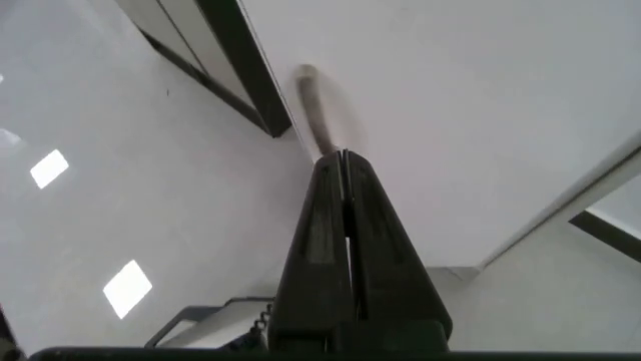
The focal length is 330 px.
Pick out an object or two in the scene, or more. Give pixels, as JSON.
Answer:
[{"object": "metal handle", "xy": [315, 105]}]

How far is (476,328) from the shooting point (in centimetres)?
68.8

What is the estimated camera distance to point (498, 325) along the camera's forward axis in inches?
26.69

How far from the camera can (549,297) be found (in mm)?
668
